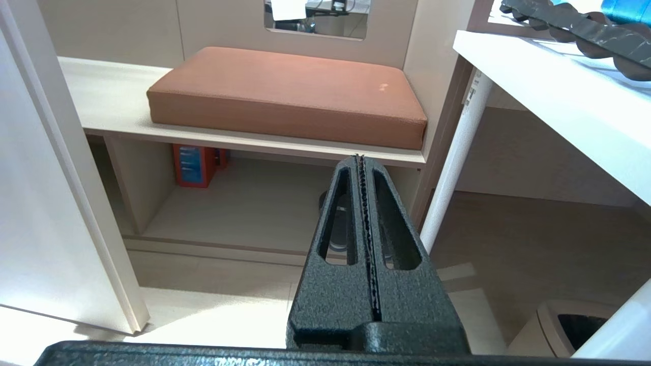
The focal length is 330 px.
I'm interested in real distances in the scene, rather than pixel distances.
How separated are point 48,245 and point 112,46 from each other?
0.79 meters

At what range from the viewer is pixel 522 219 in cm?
134.5

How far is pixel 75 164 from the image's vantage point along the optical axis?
1.808 feet

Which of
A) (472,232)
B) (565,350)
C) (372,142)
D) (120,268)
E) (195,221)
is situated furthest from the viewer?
(472,232)

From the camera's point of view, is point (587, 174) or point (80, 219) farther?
point (587, 174)

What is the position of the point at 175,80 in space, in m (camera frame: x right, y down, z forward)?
(-0.389, -0.263, 0.842)

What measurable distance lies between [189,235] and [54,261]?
35.8 cm

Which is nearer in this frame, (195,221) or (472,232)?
(195,221)

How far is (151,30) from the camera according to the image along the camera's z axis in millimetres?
1117

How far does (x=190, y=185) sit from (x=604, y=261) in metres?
1.53

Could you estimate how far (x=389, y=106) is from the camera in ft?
2.79

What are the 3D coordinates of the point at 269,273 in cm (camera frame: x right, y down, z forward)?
(-17.8, 27.6, 101.3)

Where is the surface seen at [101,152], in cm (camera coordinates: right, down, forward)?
(-82.3, -11.4, 119.8)

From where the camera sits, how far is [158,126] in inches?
32.48

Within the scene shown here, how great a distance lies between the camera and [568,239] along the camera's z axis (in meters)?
1.29

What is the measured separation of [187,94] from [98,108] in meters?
0.29

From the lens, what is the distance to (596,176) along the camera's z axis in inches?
56.63

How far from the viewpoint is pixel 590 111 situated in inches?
11.83

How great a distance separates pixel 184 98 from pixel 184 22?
1.565 ft

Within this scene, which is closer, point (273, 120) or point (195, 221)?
point (273, 120)

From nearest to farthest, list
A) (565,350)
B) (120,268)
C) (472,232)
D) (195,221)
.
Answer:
1. (565,350)
2. (120,268)
3. (195,221)
4. (472,232)

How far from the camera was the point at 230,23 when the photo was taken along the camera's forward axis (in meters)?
1.10

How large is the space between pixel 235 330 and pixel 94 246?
403mm
